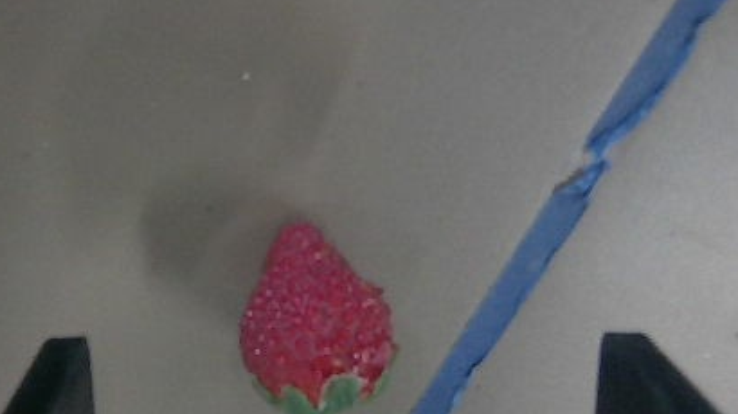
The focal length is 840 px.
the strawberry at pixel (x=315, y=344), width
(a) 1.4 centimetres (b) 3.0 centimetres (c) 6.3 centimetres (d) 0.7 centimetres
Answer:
b
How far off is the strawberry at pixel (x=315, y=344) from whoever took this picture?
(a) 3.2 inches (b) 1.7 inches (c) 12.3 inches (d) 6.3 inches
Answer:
d
